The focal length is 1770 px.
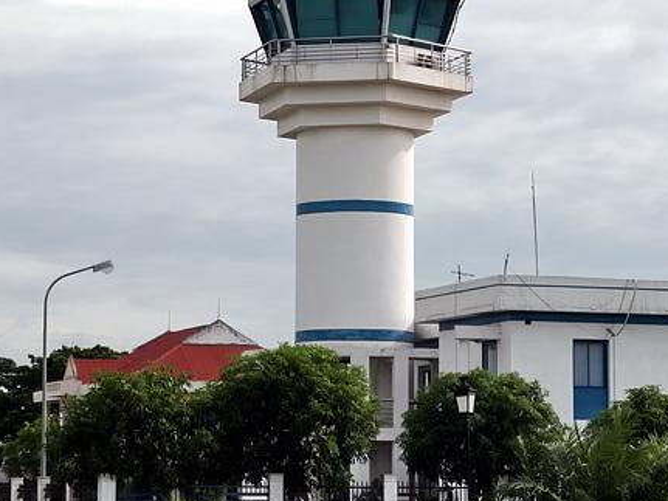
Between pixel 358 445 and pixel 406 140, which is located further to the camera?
pixel 406 140

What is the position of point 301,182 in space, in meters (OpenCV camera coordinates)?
(-1.06, -2.22, 57.60)

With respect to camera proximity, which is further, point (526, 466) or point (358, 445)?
point (358, 445)

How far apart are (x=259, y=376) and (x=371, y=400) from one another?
136 inches

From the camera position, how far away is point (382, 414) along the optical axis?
5753cm

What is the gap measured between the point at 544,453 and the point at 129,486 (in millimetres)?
11529

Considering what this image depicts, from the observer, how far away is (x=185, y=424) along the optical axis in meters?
47.0

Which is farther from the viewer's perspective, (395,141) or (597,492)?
(395,141)

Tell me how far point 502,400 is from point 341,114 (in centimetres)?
1254

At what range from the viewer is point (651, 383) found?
56.2 m

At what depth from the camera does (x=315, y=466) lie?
153 ft

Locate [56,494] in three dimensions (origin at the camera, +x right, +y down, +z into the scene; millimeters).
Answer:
(-7158, 6277, 46005)

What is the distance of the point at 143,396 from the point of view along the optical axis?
1820 inches

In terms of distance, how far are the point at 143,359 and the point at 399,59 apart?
26427 mm

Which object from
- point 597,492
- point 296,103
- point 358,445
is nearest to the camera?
point 597,492

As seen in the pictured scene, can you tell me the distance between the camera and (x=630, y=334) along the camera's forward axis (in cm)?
5623

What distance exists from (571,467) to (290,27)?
2234cm

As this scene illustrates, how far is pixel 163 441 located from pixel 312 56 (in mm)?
15107

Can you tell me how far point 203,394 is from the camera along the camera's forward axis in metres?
48.1

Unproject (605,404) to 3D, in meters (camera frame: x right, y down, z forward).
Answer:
(8.59, 4.86, 55.97)

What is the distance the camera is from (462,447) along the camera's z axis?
48287 millimetres

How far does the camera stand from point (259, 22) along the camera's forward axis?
191ft

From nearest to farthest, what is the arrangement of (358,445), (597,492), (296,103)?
1. (597,492)
2. (358,445)
3. (296,103)
